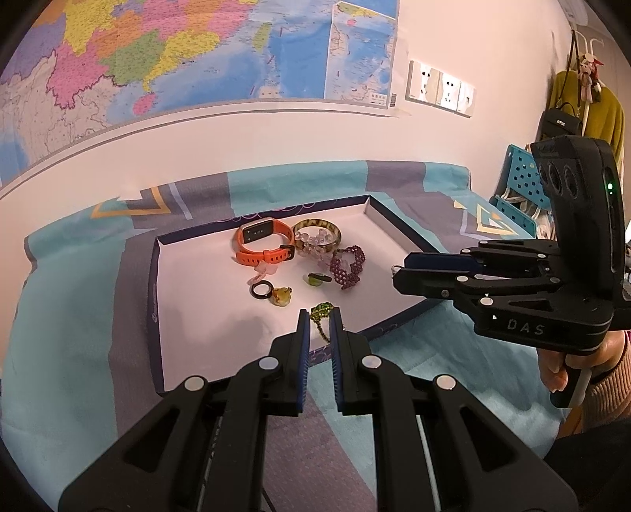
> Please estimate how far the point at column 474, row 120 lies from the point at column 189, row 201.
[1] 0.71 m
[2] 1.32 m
1
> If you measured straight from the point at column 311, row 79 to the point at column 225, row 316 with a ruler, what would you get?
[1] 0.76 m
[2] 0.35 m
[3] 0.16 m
2
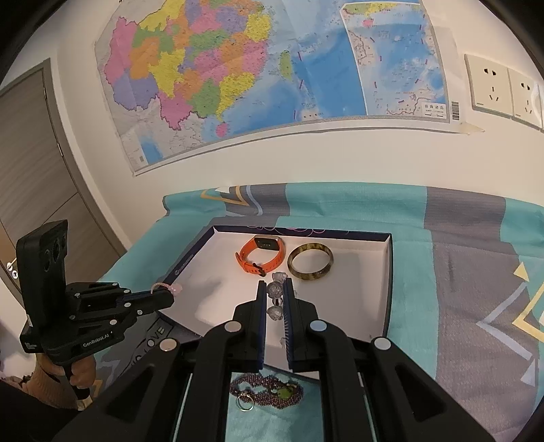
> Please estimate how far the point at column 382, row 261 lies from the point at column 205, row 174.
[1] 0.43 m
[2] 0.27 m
1
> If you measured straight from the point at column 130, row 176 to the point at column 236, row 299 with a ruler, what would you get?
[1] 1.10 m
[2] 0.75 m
2
